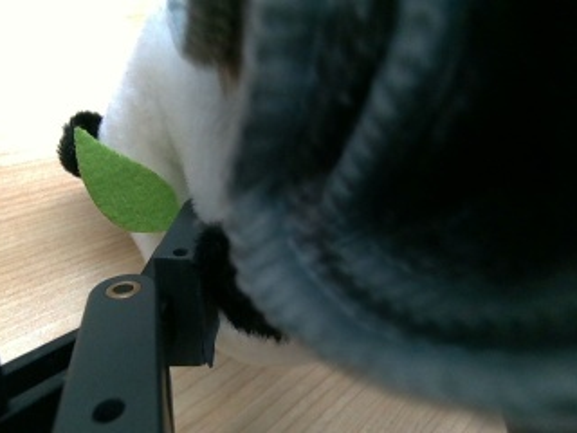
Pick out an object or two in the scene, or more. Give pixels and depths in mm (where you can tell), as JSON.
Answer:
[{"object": "green felt leaf", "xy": [123, 184], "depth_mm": 108}, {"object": "cloth", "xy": [451, 181]}, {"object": "black-and-white panda plush", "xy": [163, 136], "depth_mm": 96}]

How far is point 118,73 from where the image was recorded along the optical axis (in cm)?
21.2

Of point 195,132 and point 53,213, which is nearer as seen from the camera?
point 195,132

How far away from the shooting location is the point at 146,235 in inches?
4.77

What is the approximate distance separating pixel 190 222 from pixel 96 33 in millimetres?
196

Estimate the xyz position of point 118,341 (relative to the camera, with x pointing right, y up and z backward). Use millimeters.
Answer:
(-26, -19, -58)

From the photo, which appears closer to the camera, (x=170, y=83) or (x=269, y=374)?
(x=170, y=83)

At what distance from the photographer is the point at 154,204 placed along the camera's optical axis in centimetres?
11.0

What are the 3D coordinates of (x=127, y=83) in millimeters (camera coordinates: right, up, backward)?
(-40, 33, -95)

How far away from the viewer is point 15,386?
0.06 metres

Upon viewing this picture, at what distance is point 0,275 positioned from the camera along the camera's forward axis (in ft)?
0.44

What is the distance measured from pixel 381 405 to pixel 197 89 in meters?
0.14

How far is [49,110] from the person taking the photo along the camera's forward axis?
18.2 cm

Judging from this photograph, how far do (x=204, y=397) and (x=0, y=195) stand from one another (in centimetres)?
11.2

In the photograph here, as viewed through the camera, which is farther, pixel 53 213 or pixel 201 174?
pixel 53 213

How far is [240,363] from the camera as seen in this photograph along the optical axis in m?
0.14

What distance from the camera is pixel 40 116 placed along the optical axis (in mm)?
178
